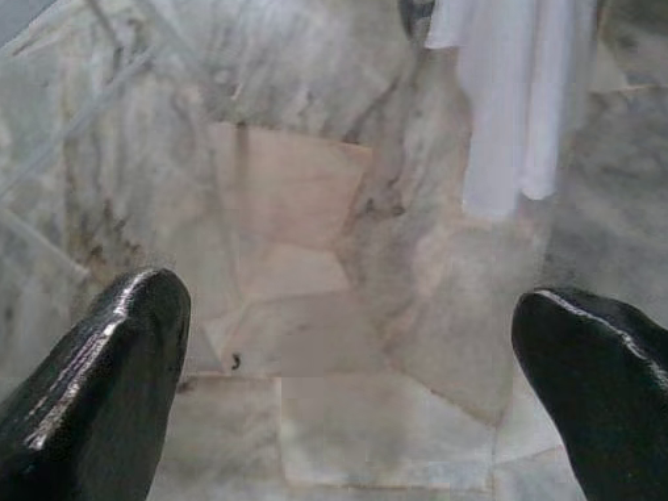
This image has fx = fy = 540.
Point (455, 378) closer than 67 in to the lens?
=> yes
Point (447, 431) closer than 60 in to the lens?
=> yes
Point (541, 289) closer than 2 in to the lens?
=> no
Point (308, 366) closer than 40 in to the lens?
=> yes
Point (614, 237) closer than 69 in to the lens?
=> yes
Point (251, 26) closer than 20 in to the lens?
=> no
